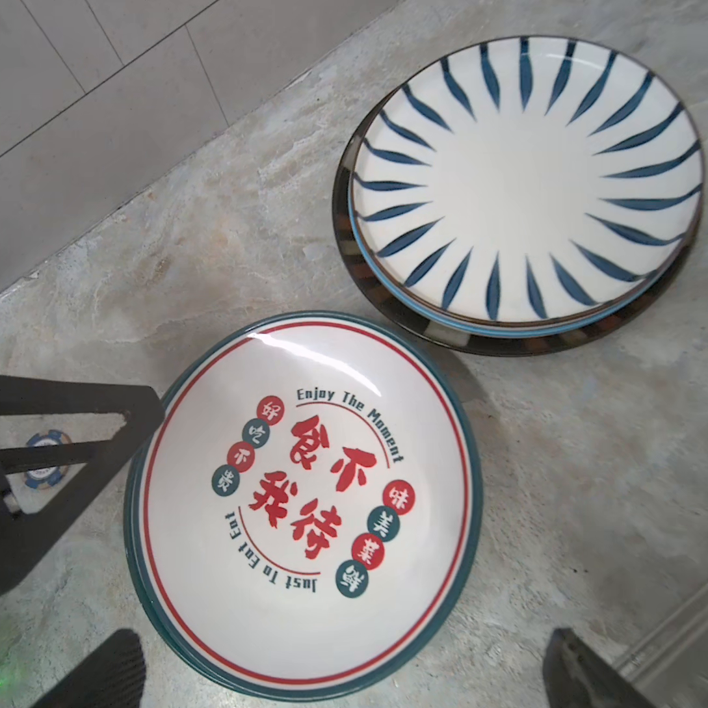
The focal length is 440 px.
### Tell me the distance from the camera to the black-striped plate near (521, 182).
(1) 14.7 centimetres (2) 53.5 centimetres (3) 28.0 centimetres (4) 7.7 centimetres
(3)

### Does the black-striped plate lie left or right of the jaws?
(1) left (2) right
(2)

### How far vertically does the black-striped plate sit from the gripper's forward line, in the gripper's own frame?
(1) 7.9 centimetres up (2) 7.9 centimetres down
(1)

